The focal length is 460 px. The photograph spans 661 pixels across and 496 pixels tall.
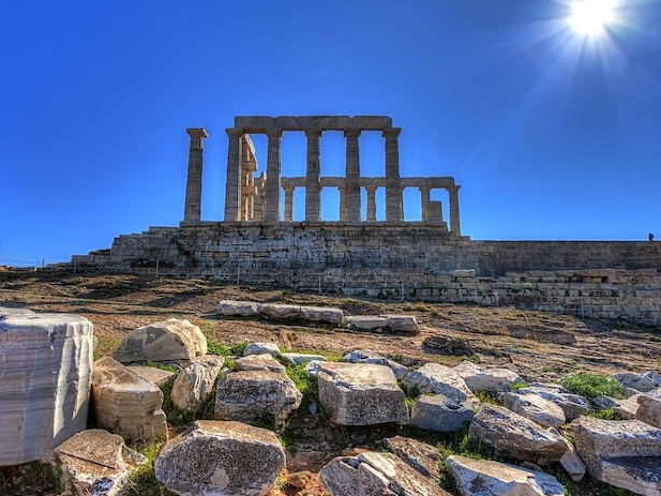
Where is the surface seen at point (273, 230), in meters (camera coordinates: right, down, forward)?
(-2.99, -0.90, 23.91)

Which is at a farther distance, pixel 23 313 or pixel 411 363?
pixel 411 363

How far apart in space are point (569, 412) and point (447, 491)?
256 centimetres

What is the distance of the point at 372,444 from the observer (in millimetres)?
4581

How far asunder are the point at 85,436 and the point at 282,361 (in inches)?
119

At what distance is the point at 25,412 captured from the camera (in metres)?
3.55

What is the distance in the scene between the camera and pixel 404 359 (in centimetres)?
773

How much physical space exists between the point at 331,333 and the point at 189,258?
1463 cm

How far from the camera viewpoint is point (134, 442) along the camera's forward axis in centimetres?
401

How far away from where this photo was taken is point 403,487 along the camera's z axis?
338 cm

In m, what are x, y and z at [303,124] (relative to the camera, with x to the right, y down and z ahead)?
(-1.58, -7.17, 26.51)

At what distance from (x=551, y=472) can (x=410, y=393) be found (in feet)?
5.78

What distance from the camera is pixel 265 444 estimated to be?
3.50 m

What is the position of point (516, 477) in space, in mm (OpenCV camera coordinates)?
(1489, 1835, 3745)

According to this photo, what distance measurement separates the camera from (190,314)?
11.7 meters

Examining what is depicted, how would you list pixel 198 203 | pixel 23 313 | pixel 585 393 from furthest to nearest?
pixel 198 203
pixel 585 393
pixel 23 313

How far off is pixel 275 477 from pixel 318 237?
67.2 ft

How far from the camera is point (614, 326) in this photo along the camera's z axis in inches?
620

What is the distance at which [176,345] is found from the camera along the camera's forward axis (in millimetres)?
5811

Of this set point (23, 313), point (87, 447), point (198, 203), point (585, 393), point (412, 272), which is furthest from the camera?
point (198, 203)

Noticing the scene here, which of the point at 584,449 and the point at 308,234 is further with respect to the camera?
the point at 308,234

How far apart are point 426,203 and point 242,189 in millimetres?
13469

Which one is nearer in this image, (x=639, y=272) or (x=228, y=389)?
(x=228, y=389)
